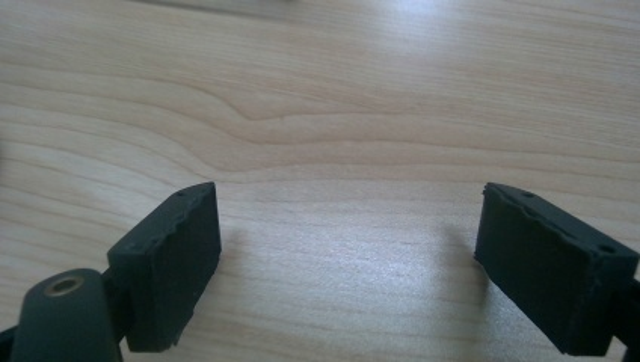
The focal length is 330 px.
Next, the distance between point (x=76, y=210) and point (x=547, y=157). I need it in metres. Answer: 0.175
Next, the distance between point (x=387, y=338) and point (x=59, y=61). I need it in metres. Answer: 0.180
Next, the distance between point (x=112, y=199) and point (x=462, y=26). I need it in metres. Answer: 0.171
